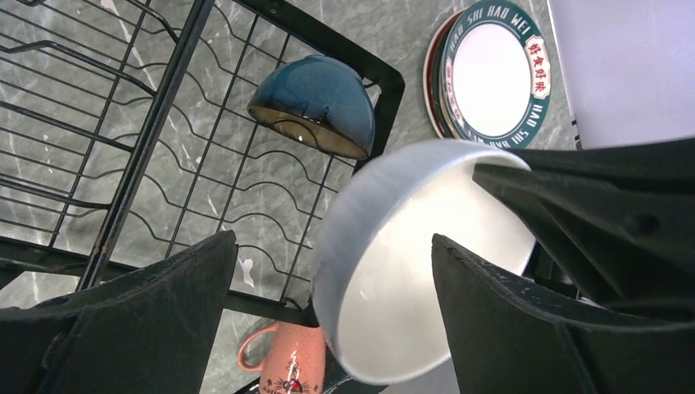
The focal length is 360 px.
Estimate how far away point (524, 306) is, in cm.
7.4
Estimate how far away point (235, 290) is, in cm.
39.4
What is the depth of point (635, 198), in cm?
11.1
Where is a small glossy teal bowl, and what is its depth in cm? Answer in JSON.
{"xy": [310, 102], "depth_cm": 28.3}
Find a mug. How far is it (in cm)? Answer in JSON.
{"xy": [290, 368], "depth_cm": 36.5}
